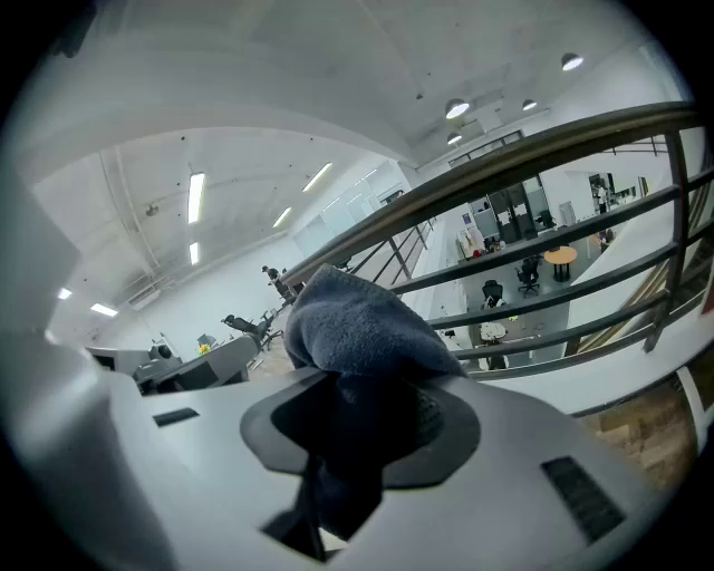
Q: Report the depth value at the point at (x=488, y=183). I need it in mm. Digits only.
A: 311
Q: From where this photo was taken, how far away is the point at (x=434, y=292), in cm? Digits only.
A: 175
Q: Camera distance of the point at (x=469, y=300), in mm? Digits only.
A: 5296
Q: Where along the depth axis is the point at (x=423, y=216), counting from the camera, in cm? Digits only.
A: 43
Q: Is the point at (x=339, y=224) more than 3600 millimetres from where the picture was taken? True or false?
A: True.
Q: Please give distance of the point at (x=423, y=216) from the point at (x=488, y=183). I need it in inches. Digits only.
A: 7
